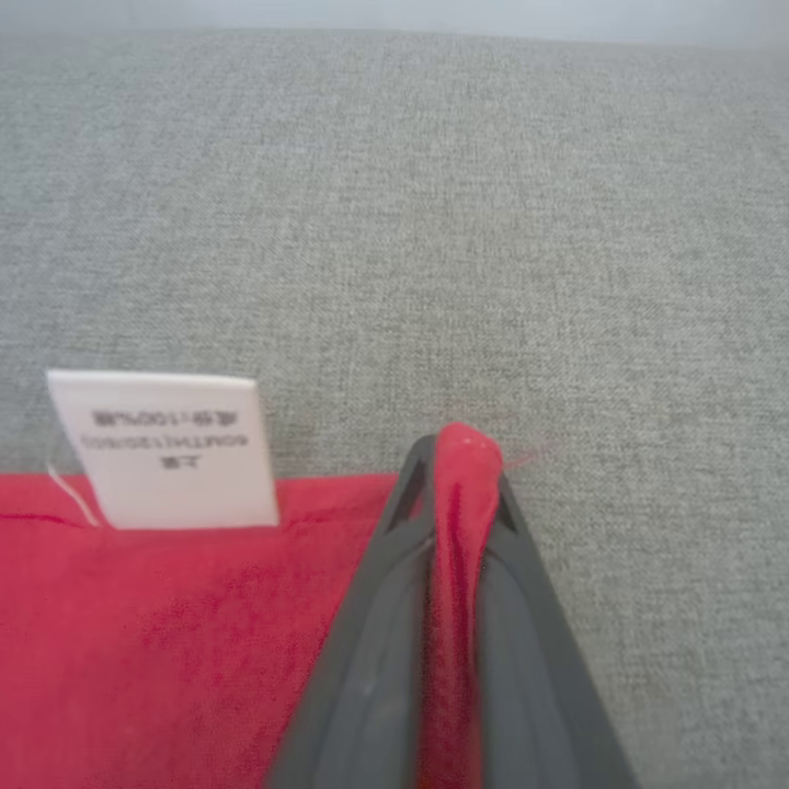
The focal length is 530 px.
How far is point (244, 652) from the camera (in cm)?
8.5
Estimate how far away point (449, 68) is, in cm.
17.0
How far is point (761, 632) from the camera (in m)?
0.093
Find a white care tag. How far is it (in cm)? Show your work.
Pixel: (162, 448)
Edge pixels: (73, 449), (269, 449)
Span in the image = 269 - 73 = 196 px
Physical span ≈ 2.7 cm
Depth = focal length · physical span / span in the image = 530 · 2.7 / 196 = 7.3 cm
